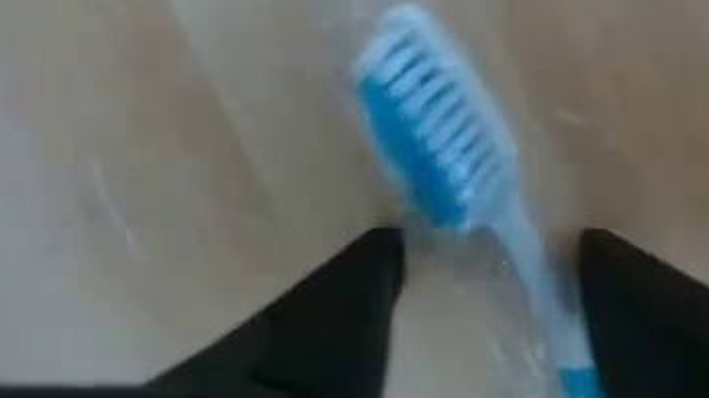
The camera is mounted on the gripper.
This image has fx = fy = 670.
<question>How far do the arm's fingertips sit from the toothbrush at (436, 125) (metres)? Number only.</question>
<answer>0.030</answer>
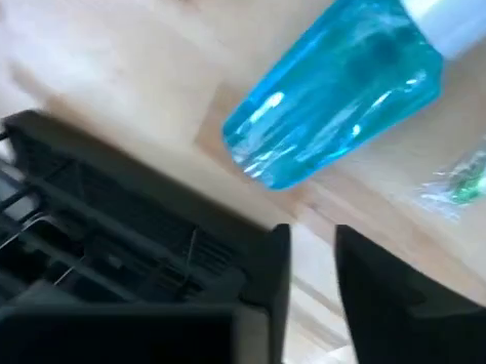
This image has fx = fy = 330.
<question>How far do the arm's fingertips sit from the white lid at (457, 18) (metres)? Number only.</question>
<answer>0.071</answer>
